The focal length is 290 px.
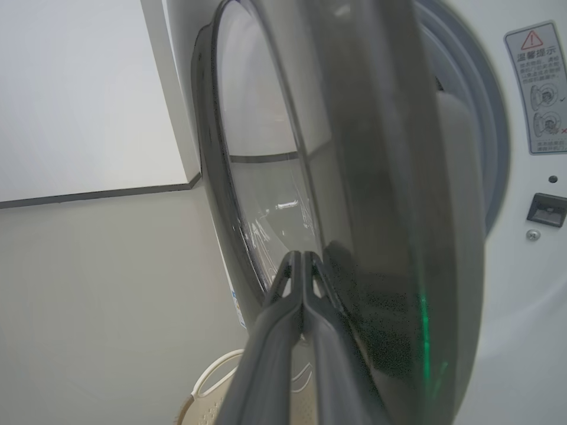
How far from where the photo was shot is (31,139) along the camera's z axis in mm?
1472

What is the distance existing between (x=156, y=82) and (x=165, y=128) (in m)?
0.223

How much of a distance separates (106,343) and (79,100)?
1.293m

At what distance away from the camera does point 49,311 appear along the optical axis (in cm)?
81.1

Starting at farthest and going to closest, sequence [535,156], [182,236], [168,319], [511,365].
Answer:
[182,236], [168,319], [511,365], [535,156]

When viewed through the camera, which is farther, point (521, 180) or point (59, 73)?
point (59, 73)

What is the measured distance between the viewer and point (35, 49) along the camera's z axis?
1.328 metres

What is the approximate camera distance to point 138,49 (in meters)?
1.357

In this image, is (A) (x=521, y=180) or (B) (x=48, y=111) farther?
(B) (x=48, y=111)

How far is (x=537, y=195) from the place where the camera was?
0.598ft

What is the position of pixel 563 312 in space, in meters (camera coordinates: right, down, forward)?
(0.188, 0.067, 0.181)

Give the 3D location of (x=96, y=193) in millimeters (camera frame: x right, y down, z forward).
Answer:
(-1057, -104, 1651)

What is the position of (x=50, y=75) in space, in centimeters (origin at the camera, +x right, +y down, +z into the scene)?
(-112.3, -66.2, 137.9)

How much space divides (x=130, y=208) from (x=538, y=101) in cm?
160.3

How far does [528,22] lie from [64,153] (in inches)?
76.10

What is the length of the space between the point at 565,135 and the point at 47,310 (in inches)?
43.93

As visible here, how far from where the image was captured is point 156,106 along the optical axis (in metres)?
1.465

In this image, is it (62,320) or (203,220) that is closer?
(62,320)

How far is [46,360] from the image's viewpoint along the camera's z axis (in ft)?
2.156

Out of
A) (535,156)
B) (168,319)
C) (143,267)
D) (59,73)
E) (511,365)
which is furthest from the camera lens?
(59,73)

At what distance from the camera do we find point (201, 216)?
1293 mm

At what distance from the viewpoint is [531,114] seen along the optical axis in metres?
0.169

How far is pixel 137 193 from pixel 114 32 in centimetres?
80.5
